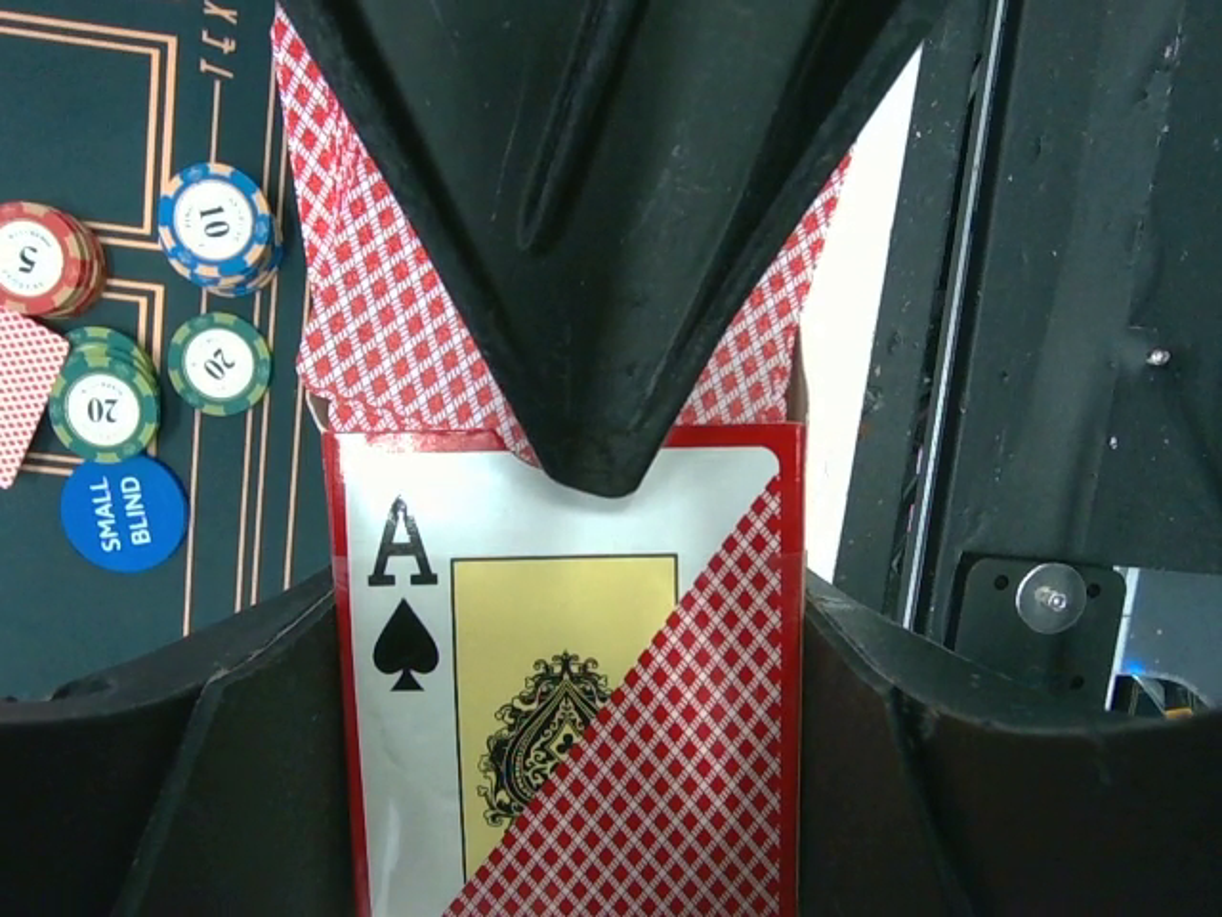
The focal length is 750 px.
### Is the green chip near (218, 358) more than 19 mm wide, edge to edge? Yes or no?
yes

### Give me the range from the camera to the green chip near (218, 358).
Roughly 290 mm from the viewpoint.

